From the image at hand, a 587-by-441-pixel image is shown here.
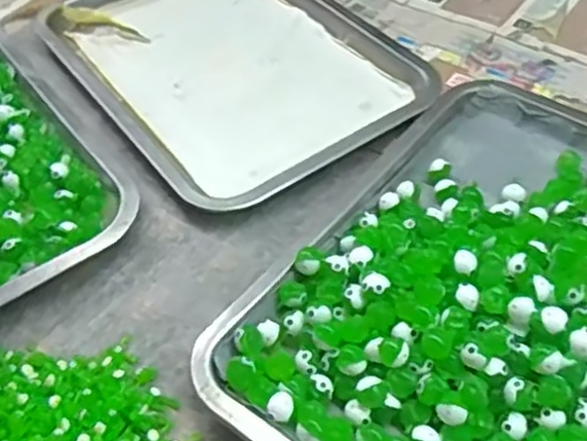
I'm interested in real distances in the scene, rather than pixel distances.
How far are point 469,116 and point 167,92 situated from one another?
0.233 m

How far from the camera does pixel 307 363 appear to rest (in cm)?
38.4

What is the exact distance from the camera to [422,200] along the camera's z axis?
1.513 feet

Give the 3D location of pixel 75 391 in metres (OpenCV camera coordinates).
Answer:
(-0.113, 0.088, 0.386)

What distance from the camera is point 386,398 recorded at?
362 mm

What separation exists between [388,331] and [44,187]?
0.844 feet

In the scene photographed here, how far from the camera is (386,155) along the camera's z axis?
47.9cm

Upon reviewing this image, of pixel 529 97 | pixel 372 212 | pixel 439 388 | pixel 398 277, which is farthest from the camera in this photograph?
pixel 529 97

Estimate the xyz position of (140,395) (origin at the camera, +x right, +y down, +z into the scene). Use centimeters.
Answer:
(-8.0, 9.1, 38.6)

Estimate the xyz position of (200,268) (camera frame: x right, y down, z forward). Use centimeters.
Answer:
(-5.6, 2.9, 44.6)

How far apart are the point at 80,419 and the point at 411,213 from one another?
0.220 meters

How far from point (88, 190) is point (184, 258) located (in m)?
0.085

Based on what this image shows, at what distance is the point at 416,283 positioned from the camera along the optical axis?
388 mm

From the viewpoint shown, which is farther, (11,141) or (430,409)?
(11,141)

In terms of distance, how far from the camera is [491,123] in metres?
0.511

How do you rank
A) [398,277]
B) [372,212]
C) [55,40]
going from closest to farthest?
[398,277]
[372,212]
[55,40]

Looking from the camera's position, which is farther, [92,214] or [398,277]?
[92,214]

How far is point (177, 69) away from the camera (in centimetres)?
58.8

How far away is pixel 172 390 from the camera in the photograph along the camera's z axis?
0.395m

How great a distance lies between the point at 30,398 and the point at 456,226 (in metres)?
0.251

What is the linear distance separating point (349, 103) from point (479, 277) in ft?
0.661

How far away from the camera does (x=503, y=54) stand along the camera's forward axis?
1.863 feet

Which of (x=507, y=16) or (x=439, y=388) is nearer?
(x=439, y=388)
